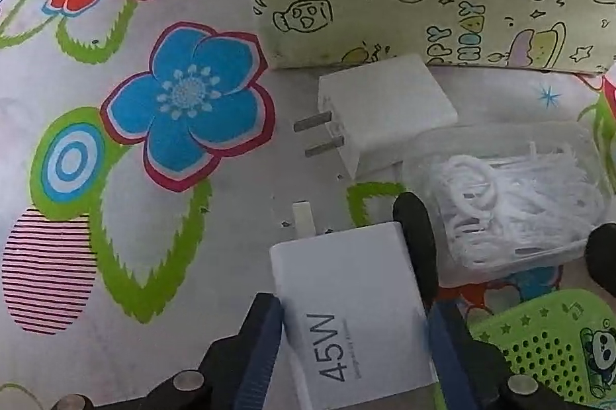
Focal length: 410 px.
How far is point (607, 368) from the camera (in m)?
0.139
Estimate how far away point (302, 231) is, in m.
0.154
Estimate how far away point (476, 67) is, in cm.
19.8
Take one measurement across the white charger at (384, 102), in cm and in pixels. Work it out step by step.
Physical size ≈ 6.3 cm
Edge pixels: (305, 153), (430, 73)
Size in the image = √((430 − 305)² + (153 − 73)²) = 148 px
